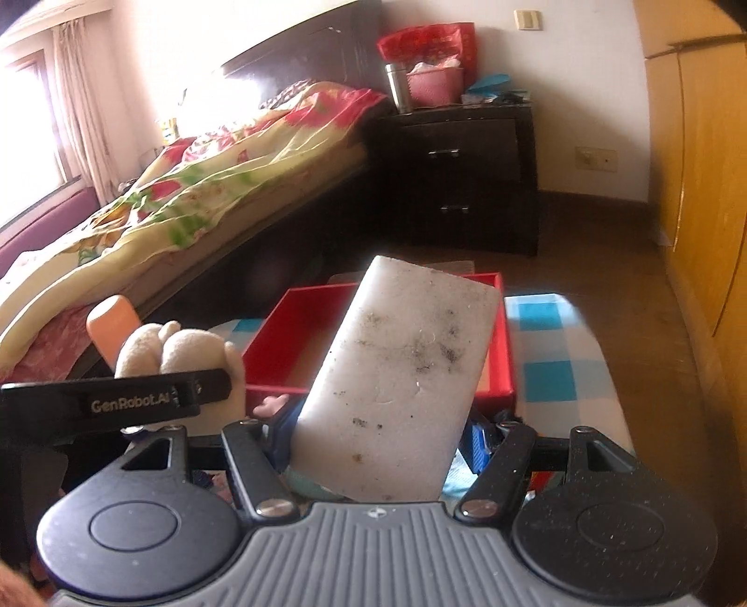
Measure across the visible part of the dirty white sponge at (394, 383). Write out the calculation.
True span ~ 5.3 cm
Endpoints: (324, 360), (469, 408)
Span in pixels = sqrt((469 - 324)**2 + (408 - 360)**2) = 153 px
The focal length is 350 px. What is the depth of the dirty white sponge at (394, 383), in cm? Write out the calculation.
Distance from the camera = focal length * true span / span in pixels = 350 * 5.3 / 153 = 12.1 cm
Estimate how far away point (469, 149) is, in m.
0.92
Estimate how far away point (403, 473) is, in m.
0.10
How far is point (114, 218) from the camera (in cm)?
68.9
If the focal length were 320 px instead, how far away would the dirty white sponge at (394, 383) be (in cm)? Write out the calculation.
Distance from the camera = focal length * true span / span in pixels = 320 * 5.3 / 153 = 11.1 cm
